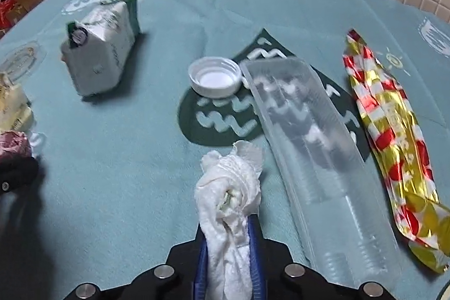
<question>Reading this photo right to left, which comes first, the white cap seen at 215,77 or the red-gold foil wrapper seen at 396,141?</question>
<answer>The red-gold foil wrapper.</answer>
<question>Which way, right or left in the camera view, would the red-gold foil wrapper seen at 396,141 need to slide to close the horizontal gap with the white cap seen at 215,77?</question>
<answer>Left.</answer>
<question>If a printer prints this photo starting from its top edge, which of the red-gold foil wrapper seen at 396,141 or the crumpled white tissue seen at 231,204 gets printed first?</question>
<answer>The red-gold foil wrapper.</answer>
